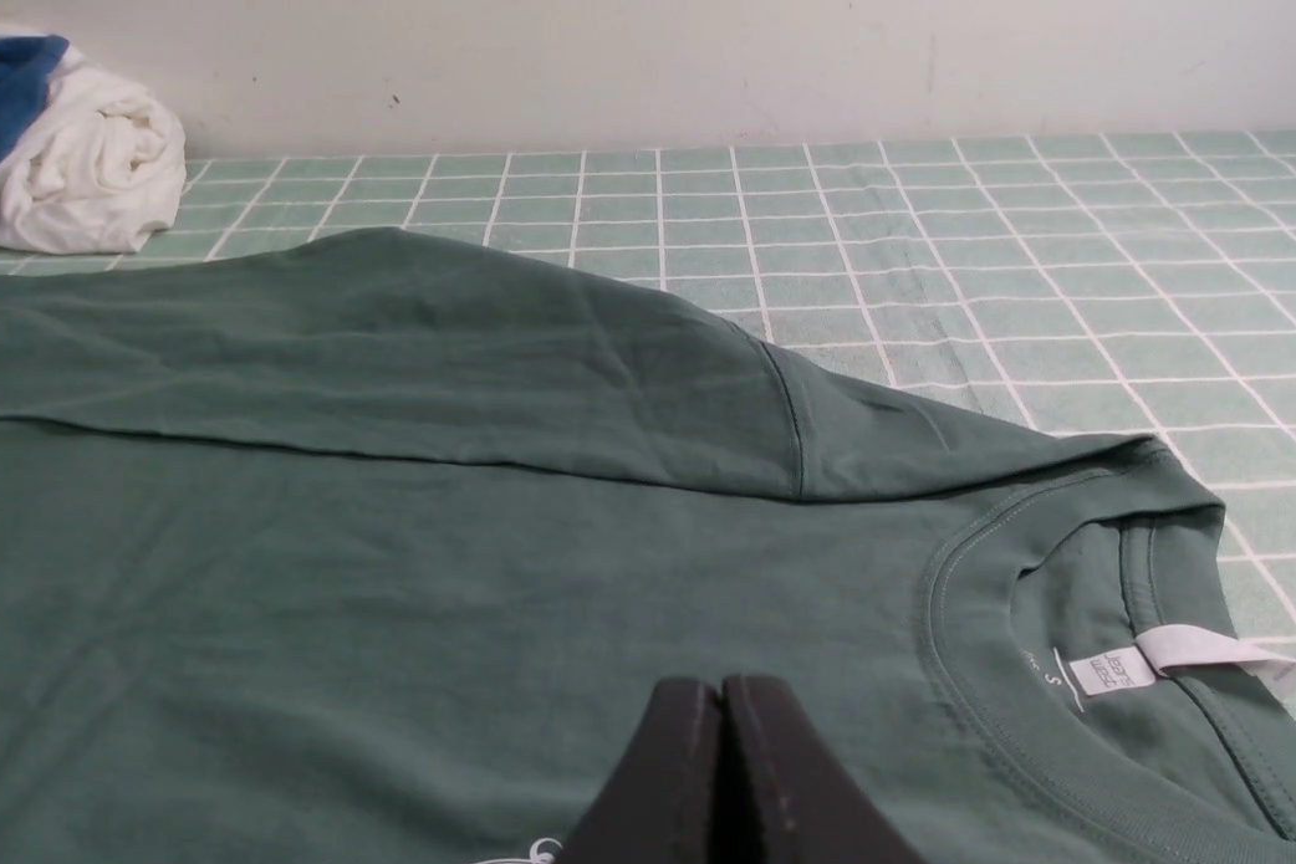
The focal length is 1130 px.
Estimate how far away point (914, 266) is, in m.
0.58
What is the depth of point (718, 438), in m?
0.43
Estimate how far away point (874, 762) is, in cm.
30.6
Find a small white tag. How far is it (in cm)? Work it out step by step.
Location: (1116, 669)
Opposite edges: (1076, 680), (1149, 663)
Size in the image = √((1149 - 1076)² + (680 - 663)²) = 75 px
Real size ≈ 2.2 cm
Depth = focal length × real size / size in the image = 1130 × 2.2 / 75 = 33.1 cm
